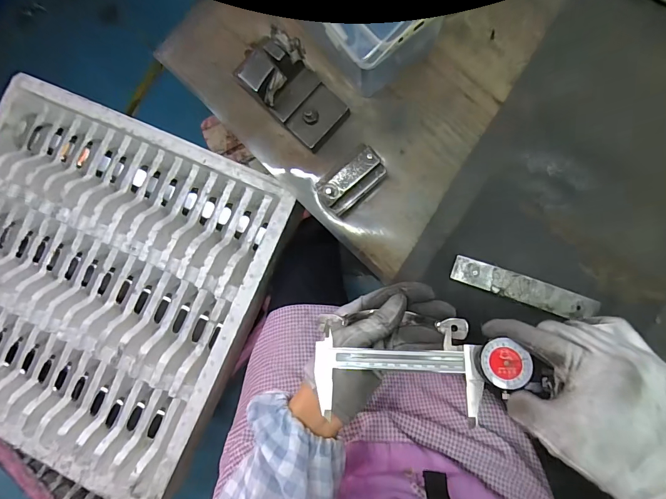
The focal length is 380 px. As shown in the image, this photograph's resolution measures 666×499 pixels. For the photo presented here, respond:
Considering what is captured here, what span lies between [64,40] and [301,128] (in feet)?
5.366

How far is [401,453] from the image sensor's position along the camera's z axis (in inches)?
17.07

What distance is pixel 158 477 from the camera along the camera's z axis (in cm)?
56.5

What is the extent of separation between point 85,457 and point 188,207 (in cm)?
42.4

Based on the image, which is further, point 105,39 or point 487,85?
point 105,39

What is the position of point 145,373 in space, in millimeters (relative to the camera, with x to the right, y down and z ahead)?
(-290, 192, 585)

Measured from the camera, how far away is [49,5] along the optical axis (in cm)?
141.6

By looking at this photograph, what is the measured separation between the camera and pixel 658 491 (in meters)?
0.218

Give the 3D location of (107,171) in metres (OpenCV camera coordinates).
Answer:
(-0.393, -0.137, 0.659)

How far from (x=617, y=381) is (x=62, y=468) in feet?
2.428

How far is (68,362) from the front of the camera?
2.084ft

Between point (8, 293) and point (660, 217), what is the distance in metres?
0.904

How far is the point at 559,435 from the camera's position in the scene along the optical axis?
0.226m

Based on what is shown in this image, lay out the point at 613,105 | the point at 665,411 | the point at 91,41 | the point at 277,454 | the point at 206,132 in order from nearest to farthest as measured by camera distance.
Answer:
the point at 665,411, the point at 277,454, the point at 613,105, the point at 206,132, the point at 91,41

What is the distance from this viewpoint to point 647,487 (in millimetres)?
219

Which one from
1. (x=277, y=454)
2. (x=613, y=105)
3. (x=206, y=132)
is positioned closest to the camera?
(x=277, y=454)

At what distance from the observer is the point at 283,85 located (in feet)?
1.334

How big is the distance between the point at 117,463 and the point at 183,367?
0.596ft

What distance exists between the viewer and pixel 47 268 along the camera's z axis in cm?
65.0

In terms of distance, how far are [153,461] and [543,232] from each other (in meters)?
0.642

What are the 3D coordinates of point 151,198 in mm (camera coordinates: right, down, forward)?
(-308, -87, 643)

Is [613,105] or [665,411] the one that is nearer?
[665,411]
